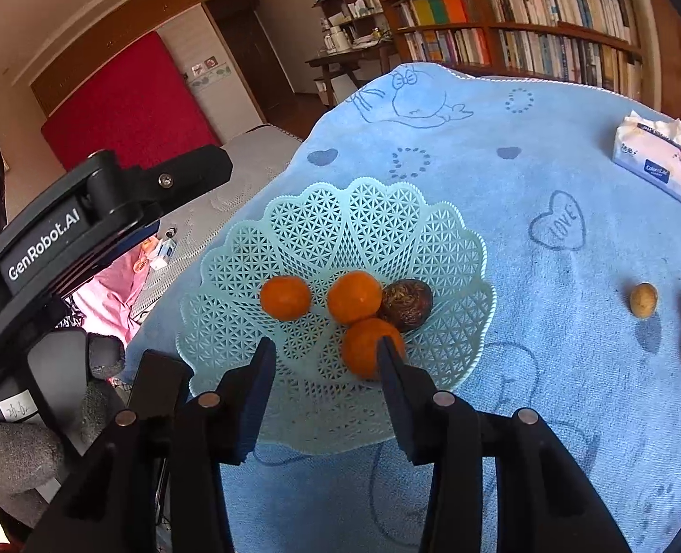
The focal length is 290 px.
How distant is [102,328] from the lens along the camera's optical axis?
85.5cm

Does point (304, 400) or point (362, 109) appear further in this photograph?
point (362, 109)

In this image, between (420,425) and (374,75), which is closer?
(420,425)

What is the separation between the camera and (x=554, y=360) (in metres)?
0.146

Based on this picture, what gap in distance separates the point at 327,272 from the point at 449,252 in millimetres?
109

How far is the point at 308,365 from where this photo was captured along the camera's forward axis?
20.3 cm

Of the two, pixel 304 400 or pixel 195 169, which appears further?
pixel 304 400

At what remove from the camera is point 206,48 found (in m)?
2.365

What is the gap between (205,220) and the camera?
1.229m

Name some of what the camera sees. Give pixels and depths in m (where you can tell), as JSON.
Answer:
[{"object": "dark brown wrinkled fruit", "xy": [407, 306], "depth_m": 0.188}, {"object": "tissue pack", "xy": [658, 161]}, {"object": "pale green lattice basket", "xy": [353, 223], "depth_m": 0.257}, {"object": "small tan fruit", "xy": [643, 299]}]

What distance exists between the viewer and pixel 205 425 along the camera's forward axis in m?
0.063

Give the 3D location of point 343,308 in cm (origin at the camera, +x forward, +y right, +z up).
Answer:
(19.0, 0.2, -2.1)

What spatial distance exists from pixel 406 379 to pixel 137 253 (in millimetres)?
1559

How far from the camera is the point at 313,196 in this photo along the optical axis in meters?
0.256

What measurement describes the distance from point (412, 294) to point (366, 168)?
0.185 m

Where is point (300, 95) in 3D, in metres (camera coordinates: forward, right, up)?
(4.307, -0.658, 3.127)

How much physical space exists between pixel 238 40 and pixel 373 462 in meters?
5.894

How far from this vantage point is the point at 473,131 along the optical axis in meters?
0.332
